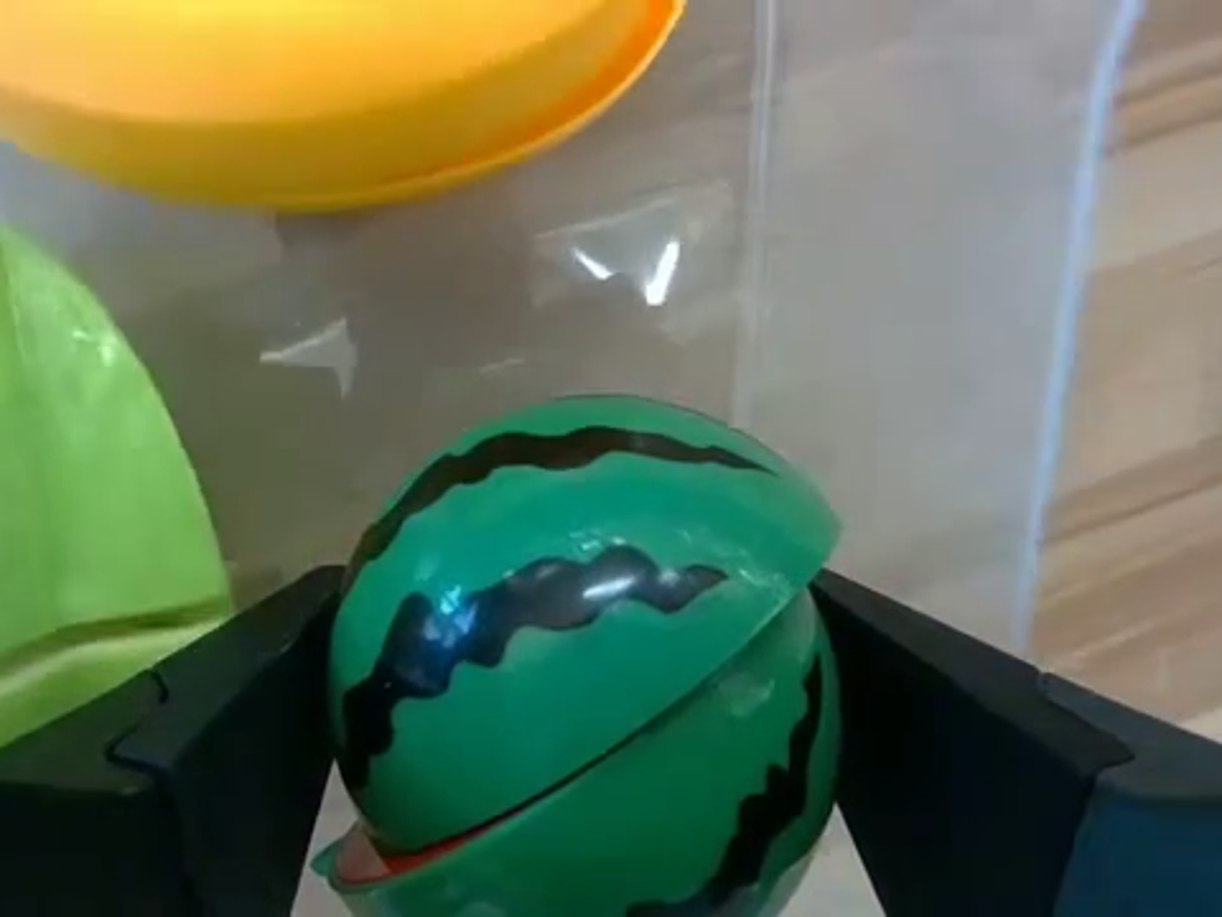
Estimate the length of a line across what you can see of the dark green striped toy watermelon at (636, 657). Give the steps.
Real span ≈ 4.9 cm
Endpoints: (332, 657), (831, 657)
Span in the image = 831 − 332 = 499 px
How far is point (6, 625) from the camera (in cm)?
8.6
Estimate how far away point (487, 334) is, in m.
0.125
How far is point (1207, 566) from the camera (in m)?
0.147
